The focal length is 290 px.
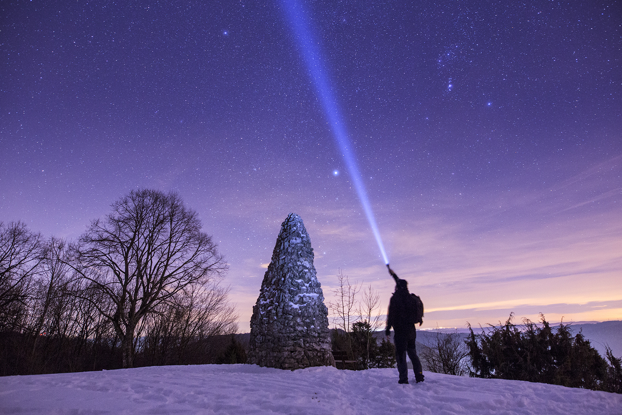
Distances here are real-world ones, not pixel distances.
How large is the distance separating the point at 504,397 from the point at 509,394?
318mm

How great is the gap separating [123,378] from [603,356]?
1384 centimetres

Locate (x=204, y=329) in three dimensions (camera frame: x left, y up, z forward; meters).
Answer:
(8.37, -9.58, 22.38)

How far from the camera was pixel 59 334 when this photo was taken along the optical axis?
61.8ft

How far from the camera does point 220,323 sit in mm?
23875

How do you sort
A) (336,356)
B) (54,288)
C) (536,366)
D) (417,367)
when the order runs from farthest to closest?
(54,288), (336,356), (536,366), (417,367)

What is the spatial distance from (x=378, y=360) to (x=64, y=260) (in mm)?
18991

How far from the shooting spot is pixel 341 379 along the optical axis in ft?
23.0

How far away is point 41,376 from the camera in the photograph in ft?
21.9

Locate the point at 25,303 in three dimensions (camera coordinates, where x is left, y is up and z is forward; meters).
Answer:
(18.04, -6.08, 17.98)

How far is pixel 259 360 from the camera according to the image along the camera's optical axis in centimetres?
979

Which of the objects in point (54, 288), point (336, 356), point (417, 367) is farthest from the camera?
point (54, 288)

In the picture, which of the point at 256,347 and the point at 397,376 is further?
the point at 256,347

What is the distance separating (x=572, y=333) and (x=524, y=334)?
1.33 m

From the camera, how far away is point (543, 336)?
30.8ft

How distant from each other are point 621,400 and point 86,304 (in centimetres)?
2463

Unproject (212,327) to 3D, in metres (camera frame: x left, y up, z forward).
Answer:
(8.06, -9.79, 23.23)

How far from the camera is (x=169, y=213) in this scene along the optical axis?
61.2 feet

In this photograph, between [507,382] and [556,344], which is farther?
[556,344]

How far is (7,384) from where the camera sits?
17.5 feet

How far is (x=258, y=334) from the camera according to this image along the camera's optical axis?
10188 millimetres

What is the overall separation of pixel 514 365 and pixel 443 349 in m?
3.01

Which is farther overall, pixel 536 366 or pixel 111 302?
pixel 111 302
